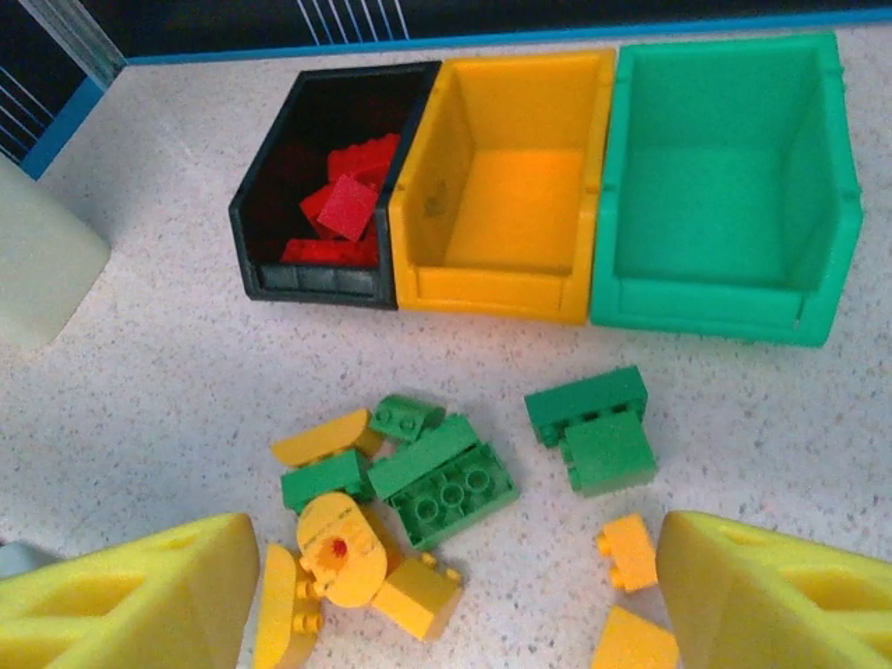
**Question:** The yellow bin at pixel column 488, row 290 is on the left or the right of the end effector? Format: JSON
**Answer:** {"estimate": "right"}

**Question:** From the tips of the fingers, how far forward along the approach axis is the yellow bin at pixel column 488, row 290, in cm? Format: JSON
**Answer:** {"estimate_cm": 24.2}

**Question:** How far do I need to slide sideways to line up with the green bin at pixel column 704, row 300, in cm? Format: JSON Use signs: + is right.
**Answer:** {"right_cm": 13.5}

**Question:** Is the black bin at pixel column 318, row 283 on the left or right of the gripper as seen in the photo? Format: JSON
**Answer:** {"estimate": "left"}

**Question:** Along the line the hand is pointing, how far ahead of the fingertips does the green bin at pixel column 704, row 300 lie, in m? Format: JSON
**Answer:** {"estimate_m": 0.203}

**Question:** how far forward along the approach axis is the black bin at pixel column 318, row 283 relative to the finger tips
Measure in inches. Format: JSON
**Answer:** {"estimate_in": 11.2}

